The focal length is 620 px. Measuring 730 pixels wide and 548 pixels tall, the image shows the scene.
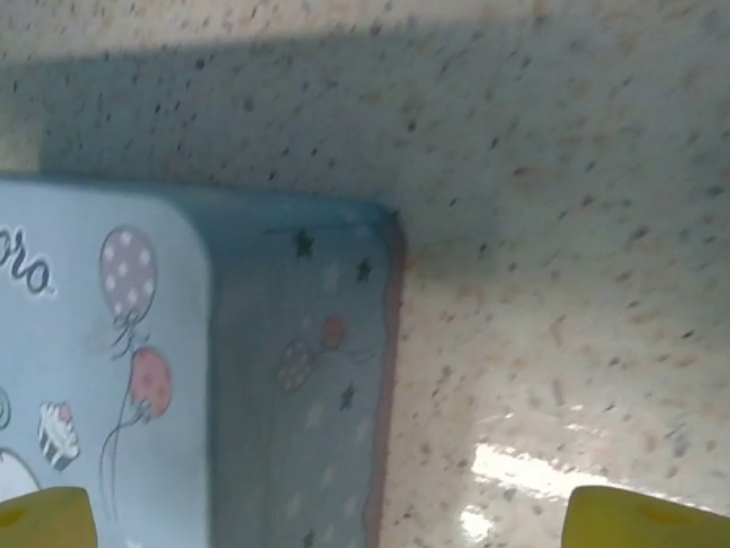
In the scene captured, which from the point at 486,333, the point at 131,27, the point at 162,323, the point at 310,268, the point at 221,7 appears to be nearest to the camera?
the point at 162,323

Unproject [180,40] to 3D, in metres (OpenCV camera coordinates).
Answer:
(-0.059, -0.075, 0.193)

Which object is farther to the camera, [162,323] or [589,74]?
[589,74]

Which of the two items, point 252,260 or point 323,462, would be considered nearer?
point 252,260

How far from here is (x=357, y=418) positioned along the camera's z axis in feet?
0.50

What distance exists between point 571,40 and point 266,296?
0.286ft

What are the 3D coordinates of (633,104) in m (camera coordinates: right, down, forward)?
(0.056, -0.035, 0.133)

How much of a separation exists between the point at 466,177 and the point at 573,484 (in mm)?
77

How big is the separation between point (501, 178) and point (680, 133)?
0.04 meters

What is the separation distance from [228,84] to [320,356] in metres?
0.10

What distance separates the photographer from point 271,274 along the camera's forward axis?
4.39 inches

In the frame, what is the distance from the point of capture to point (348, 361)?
0.14 metres

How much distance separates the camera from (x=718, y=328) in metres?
0.13

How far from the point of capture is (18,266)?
122 mm

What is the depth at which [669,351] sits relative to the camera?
0.440ft

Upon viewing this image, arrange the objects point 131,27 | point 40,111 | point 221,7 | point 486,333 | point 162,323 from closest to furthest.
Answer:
1. point 162,323
2. point 486,333
3. point 221,7
4. point 131,27
5. point 40,111

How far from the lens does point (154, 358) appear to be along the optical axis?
10.5cm

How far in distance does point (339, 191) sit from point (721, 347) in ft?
0.32

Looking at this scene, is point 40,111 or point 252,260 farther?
point 40,111

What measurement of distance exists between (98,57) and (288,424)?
16.2cm

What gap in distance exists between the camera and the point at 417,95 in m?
0.16

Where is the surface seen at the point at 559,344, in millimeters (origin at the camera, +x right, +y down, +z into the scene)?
(45, 16, 145)

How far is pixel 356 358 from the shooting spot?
0.14m
